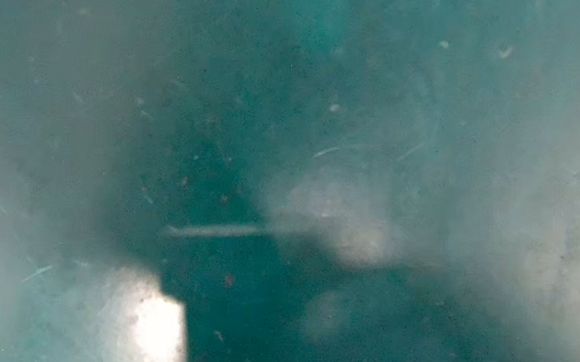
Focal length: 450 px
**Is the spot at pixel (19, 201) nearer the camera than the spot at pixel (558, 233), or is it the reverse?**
spot at pixel (19, 201)

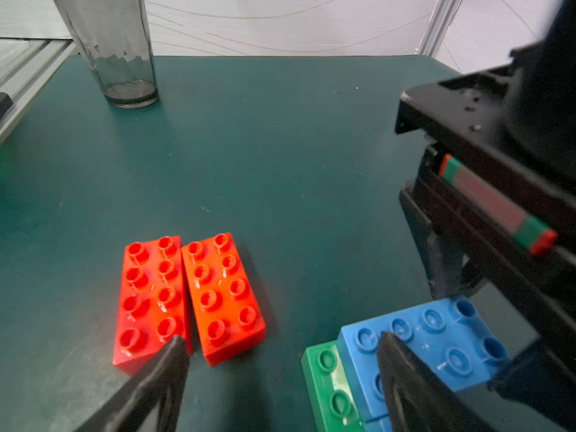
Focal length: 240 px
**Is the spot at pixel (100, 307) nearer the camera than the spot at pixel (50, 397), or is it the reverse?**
spot at pixel (50, 397)

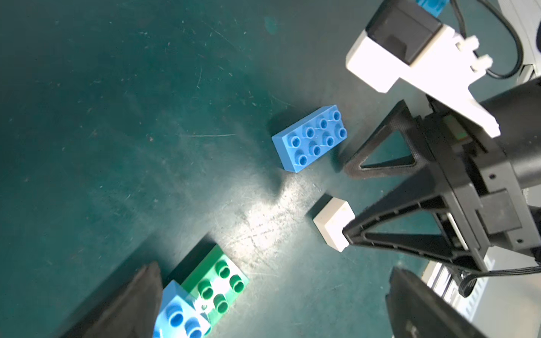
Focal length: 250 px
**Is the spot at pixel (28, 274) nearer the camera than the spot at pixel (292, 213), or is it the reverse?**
spot at pixel (28, 274)

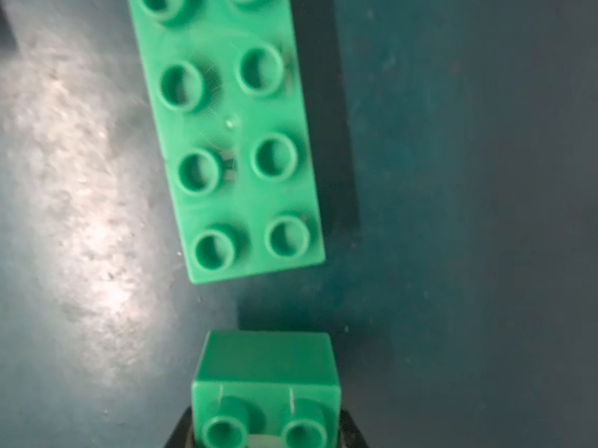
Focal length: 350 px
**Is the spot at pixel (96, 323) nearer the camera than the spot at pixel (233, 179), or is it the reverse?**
spot at pixel (233, 179)

